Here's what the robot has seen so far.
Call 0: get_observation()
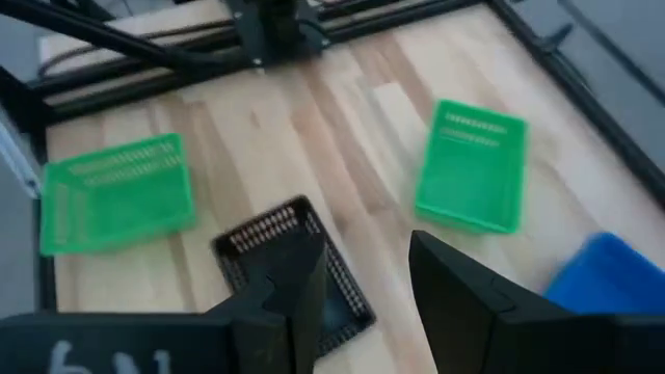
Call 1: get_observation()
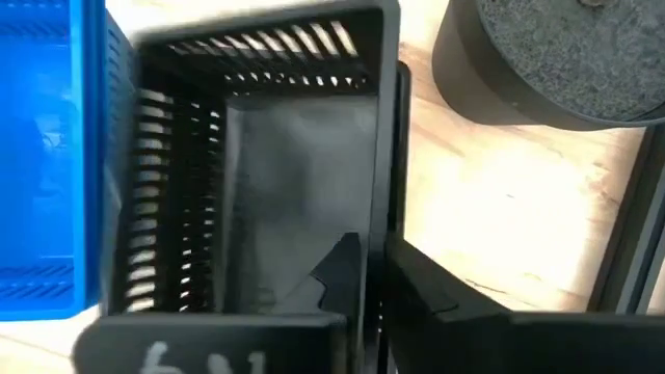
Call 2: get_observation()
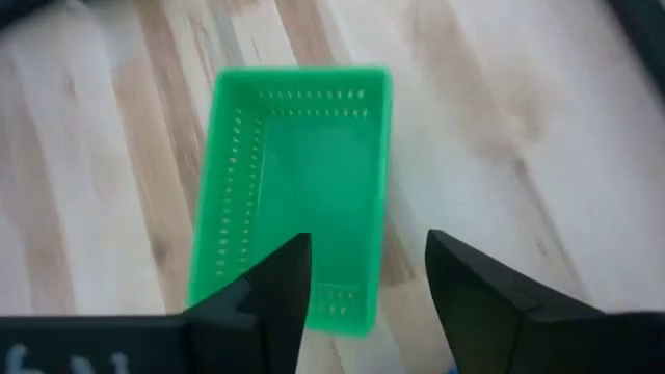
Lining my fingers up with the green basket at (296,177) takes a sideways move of 41 millimetres to the left.
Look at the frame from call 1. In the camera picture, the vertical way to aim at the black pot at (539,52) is up.
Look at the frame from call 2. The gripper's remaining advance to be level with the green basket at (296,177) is 154 millimetres.
